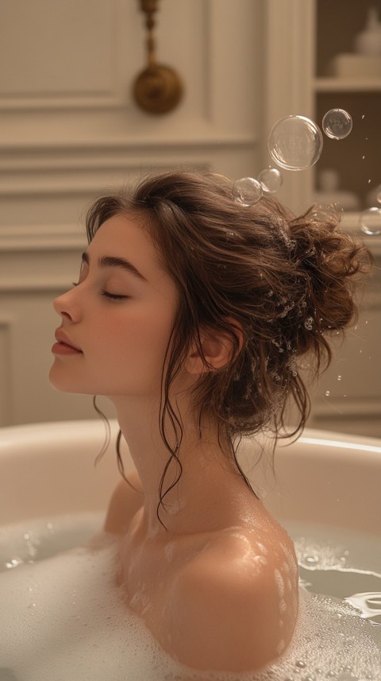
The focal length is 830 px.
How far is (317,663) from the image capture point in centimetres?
105

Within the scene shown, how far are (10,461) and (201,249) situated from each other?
787 mm

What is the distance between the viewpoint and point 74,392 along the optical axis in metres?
1.09

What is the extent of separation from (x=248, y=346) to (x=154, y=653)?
400 mm

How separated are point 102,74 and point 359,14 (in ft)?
2.89

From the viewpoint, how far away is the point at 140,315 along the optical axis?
1.05 m

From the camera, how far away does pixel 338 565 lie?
1432mm

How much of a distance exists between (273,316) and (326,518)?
65 cm

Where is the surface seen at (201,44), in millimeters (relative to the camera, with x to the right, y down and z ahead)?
(33, -914, 2561)

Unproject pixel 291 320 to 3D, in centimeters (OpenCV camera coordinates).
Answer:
(13, -3, 108)

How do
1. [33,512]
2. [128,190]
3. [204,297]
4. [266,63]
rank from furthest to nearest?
1. [266,63]
2. [33,512]
3. [128,190]
4. [204,297]

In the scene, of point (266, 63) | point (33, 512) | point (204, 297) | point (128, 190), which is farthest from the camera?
point (266, 63)

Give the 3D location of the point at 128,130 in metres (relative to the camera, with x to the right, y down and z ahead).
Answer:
(-0.19, -0.65, 2.58)

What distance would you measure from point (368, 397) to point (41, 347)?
1.08 metres

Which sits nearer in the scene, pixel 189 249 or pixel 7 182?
pixel 189 249

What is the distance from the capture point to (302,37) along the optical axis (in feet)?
8.24

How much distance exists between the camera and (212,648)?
35.9 inches

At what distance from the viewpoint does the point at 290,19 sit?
249 centimetres

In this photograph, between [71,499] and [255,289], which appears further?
[71,499]

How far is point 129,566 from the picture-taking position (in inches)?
48.9

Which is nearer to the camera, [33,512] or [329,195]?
[33,512]

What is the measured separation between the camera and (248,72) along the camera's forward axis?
257 cm

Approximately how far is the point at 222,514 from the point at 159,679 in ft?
0.69
